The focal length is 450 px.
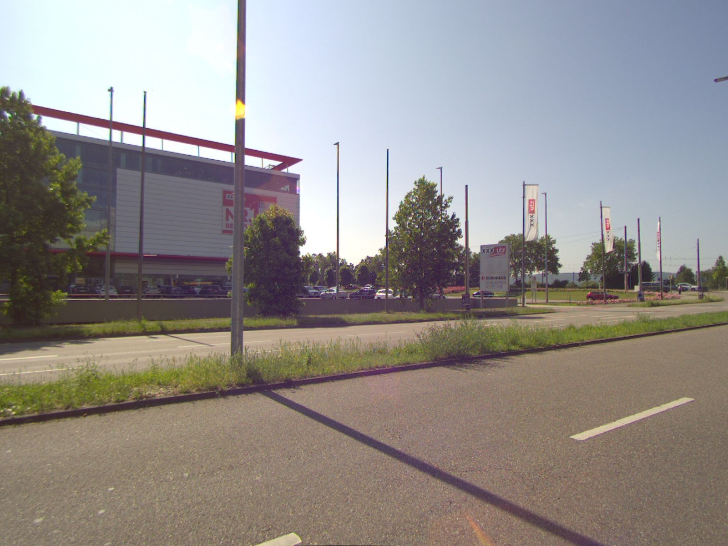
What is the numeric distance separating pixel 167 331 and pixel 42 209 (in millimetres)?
9323

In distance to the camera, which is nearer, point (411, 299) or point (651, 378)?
point (651, 378)

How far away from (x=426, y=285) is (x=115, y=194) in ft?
202

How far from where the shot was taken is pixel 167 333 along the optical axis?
52.8 feet

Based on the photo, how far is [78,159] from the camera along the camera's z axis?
21.0 m

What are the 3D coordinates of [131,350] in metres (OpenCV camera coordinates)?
(-5.90, 1.88, 11.09)

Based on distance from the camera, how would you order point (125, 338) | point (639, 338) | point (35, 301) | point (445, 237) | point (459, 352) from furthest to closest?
point (445, 237) > point (35, 301) > point (125, 338) > point (639, 338) > point (459, 352)

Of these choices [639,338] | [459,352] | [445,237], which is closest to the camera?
[459,352]

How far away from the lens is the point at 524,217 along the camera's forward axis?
42.4m

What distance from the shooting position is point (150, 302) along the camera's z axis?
28.4 meters

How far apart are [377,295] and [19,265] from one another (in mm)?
26423

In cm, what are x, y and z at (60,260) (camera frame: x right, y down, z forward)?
(-1482, -59, 2129)

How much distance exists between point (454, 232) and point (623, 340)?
2240 cm

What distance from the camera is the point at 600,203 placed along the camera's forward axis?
52.9 meters

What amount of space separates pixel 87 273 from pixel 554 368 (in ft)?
227

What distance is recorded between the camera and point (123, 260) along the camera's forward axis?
7427 cm

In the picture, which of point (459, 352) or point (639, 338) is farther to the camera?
point (639, 338)

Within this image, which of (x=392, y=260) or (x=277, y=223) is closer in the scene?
(x=277, y=223)

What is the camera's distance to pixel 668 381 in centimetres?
673

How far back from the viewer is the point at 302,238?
92.6 feet

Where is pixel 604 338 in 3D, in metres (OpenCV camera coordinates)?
(6.17, 1.62, 11.77)

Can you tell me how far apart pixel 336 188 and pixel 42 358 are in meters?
30.2

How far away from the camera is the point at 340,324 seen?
2041cm
